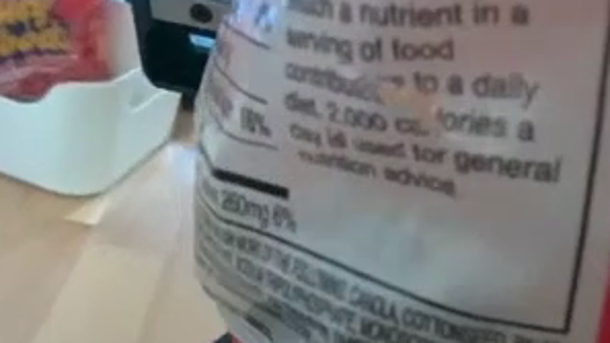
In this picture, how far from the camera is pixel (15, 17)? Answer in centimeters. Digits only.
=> 42.3
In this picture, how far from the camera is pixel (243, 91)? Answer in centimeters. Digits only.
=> 6.8
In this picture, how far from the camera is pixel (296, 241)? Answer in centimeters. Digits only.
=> 6.5
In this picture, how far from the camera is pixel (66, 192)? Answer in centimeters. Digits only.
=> 42.2
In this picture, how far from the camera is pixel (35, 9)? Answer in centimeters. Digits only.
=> 43.1
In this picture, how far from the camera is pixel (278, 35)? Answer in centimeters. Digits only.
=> 6.4
